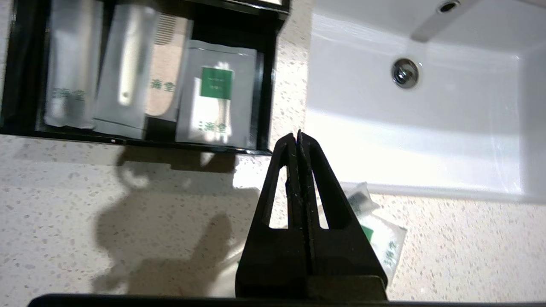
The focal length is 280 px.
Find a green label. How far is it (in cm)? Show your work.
Position in the image: (215, 77)
Opposite edges: (201, 81), (231, 84)
Size in pixels = sqrt((231 - 201)^2 + (84 - 81)^2) = 30 px
Actual size: about 2.8 cm
Distance = focal length * actual size / size in pixels = 280 * 2.8 / 30 = 26.1 cm
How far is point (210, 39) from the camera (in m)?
0.271
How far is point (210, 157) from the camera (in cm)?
28.5
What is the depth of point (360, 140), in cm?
48.0
